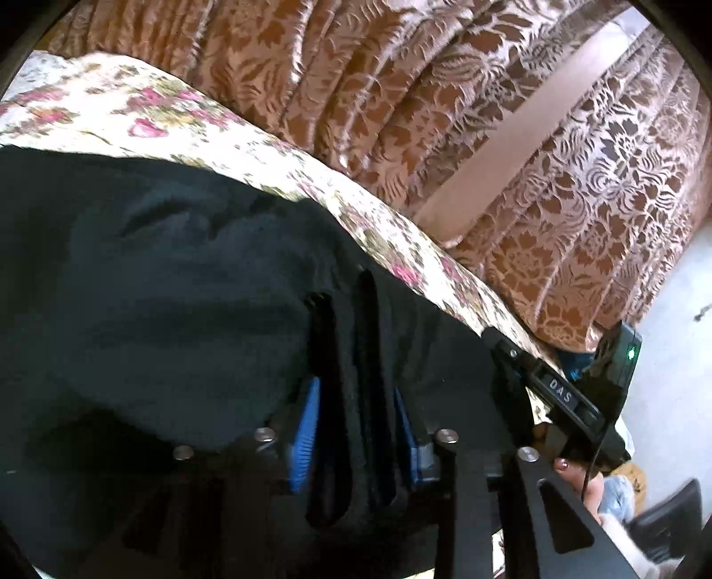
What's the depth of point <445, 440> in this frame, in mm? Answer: About 75 mm.
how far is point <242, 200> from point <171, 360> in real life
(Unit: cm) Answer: About 12.1 cm.
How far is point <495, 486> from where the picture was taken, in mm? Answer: About 61 mm.
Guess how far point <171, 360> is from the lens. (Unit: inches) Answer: About 3.4 in.
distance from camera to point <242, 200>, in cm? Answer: About 16.4 cm.
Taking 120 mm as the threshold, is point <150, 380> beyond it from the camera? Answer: Nope.
